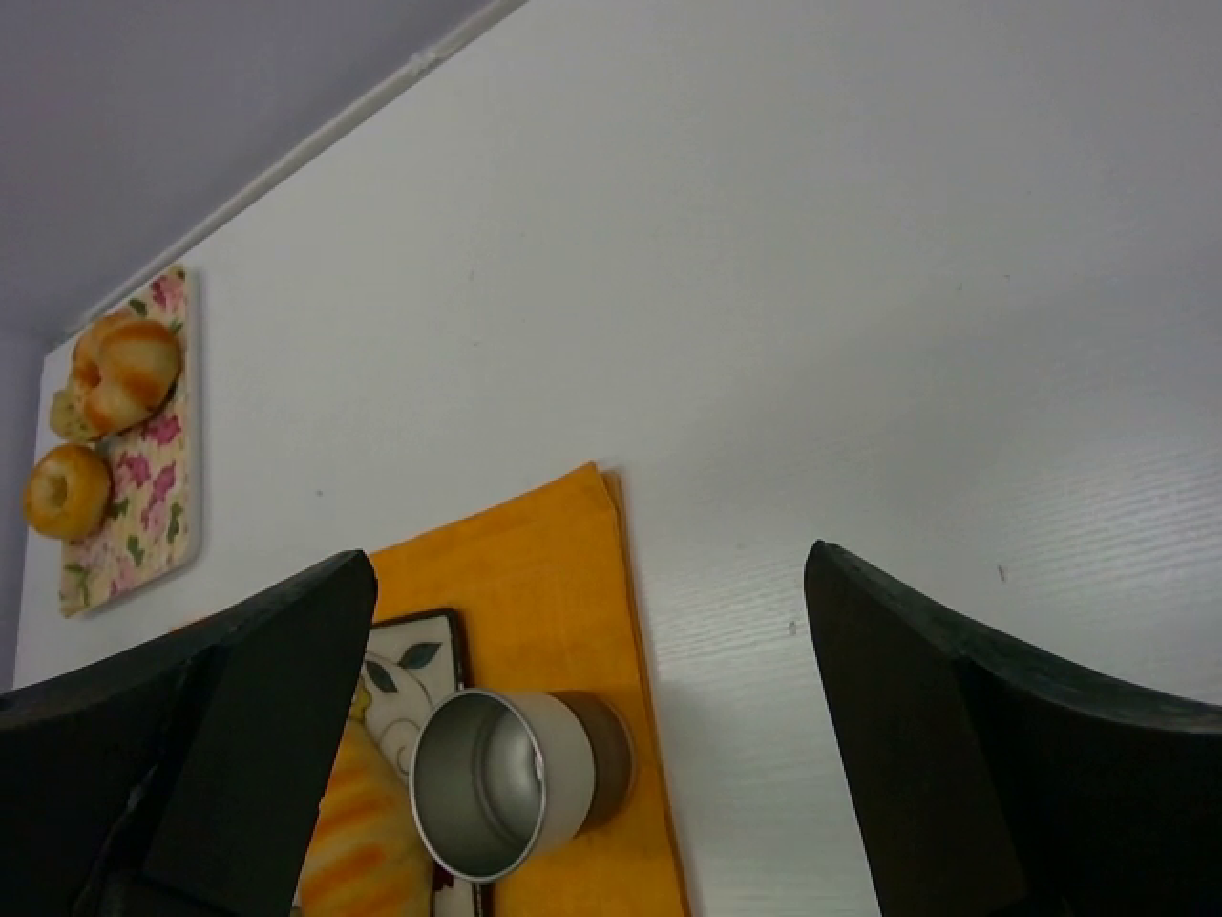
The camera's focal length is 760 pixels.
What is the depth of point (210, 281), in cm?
68.7
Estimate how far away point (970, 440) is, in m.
0.32
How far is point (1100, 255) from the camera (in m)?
0.31
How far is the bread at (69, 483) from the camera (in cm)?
68.9
